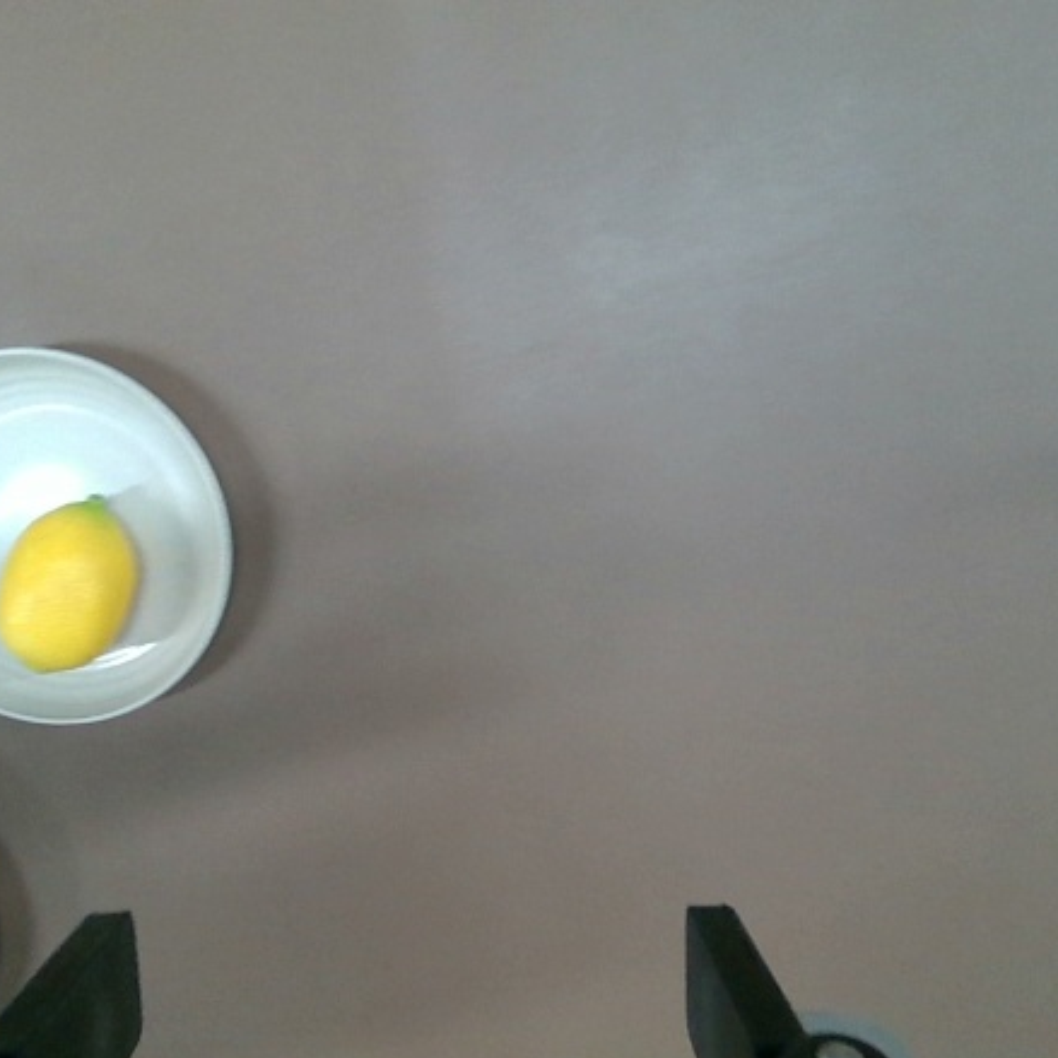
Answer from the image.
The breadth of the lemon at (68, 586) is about 3.1 inches.
